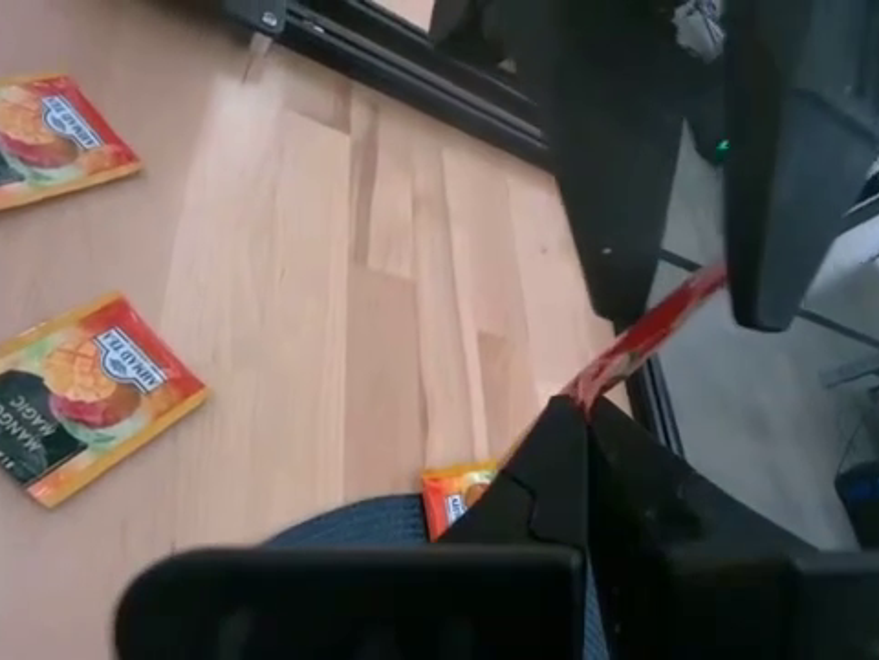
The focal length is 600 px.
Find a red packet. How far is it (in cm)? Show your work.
Position in the image: (65, 396)
Edge pixels: (27, 330), (117, 460)
Span in the image = sqrt((117 - 27)^2 + (460 - 330)^2) = 158 px
True span: about 6.4 cm
Depth = focal length * true span / span in the image = 600 * 6.4 / 158 = 24.3 cm
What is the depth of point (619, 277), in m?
0.126
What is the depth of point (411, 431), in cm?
33.9
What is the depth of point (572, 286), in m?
0.501
